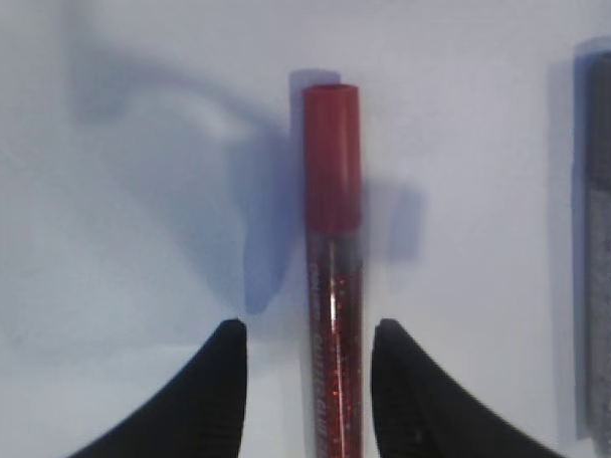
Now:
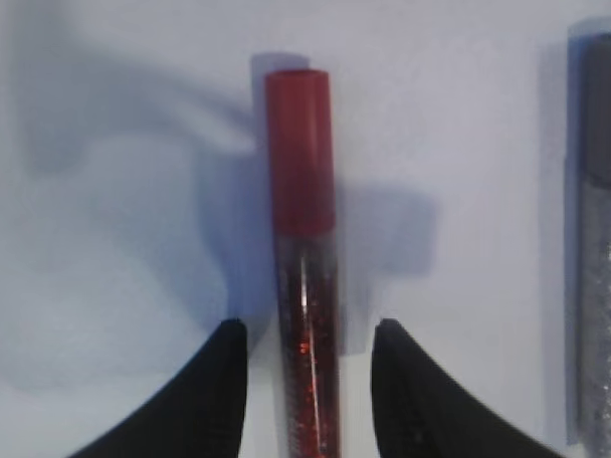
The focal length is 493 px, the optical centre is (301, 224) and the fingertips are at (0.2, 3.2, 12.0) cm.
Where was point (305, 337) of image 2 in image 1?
[332, 324]
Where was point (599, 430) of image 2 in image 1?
[606, 422]
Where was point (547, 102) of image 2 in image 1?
[555, 114]
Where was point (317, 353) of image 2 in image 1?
[342, 339]
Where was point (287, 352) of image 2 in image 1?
[316, 337]
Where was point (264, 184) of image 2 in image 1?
[298, 184]
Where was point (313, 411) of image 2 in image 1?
[337, 393]
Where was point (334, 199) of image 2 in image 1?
[360, 200]
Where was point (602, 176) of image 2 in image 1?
[605, 180]
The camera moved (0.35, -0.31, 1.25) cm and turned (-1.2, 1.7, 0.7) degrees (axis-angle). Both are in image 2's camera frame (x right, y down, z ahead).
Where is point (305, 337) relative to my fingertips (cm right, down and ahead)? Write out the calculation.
Match in image 1: (332, 324)
Lens distortion: small
With the camera's turn undone = (332, 324) rotated by (1.2, -1.7, -0.7) degrees = (318, 313)
Parallax in y = 313 − 337 = -24 px
Pixels from centre = 313 − 224 = 89 px
Depth = (focal length × move down − pixels from centre × move ahead) / parallax = (493 × (-0.31) − 89 × 1.25) / (-24) = (-152.83 − 111.25) / (-24) = -264.08 / (-24) = 11.0 cm
Right of the camera = (x − centre x) × depth / focal length = (305 − 301) × 11.0 / 493 = 0.1 cm
Down from the camera = (y − centre y) × depth / focal length = (337 − 224) × 11.0 / 493 = 2.5 cm
Offset = (right, down, depth) − fingertips = (0.1, 2.5, 11.0) − (0.2, 3.2, 12.0) = (-0.1, -0.7, -1.0) cm
If I closed now, would that point be between the fingertips? yes
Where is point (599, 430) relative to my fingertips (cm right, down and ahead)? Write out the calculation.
Match in image 1: (606, 422)
Lens distortion: small
With the camera's turn undone = (606, 422) rotated by (1.2, -1.7, -0.7) degrees = (586, 403)
Parallax in y = 403 − 430 = -27 px
Pixels from centre = 403 − 224 = 179 px
Depth = (focal length × move down − pixels from centre × move ahead) / parallax = (493 × (-0.31) − 179 × 1.25) / (-27) = (-152.83 − 223.75) / (-27) = -376.58 / (-27) = 13.9 cm
Right of the camera = (x − centre x) × depth / focal length = (599 − 301) × 13.9 / 493 = 8.4 cm
Down from the camera = (y − centre y) × depth / focal length = (430 − 224) × 13.9 / 493 = 5.8 cm
Offset = (right, down, depth) − fingertips = (8.4, 5.8, 13.9) − (0.2, 3.2, 12.0) = (8.2, 2.6, 1.9) cm
If I closed now, would that point be between the fingertips? no
